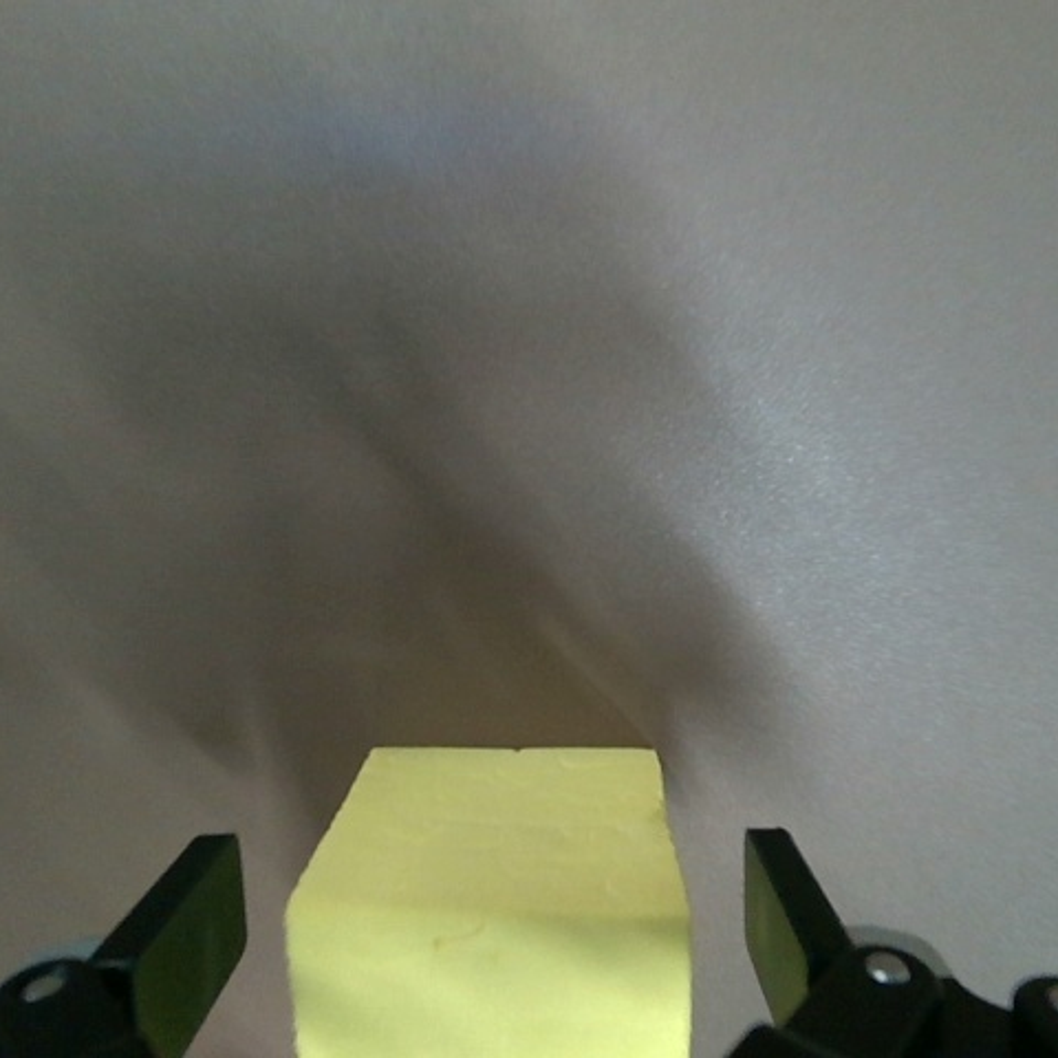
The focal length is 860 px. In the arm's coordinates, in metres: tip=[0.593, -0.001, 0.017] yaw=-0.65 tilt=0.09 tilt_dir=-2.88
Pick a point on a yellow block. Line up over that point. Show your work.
Yellow block: pixel (492, 849)
Where the gripper would land: (495, 842)
Offset right in the image ≈ 0.002 m
Offset up in the image ≈ 0.009 m
Image right, in the arm's axes = (cos(yaw), sin(yaw)) = (cos(-0.65), sin(-0.65)) = (0.796, -0.605)
Image up, in the arm's axes = (-sin(yaw), cos(yaw)) = (0.605, 0.796)
Move = offset right · image right + offset up · image up = 0.002 · (0.796, -0.605) + 0.009 · (0.605, 0.796) = (0.007, 0.006) m
Target = tip + move = (0.593, -0.001) + (0.007, 0.006) = (0.600, 0.005) m
Length of the move = √(0.007² + 0.006²) = 0.009 m
Lined up before moving (within 0.02 m)? 0.009 < 0.02, so yes
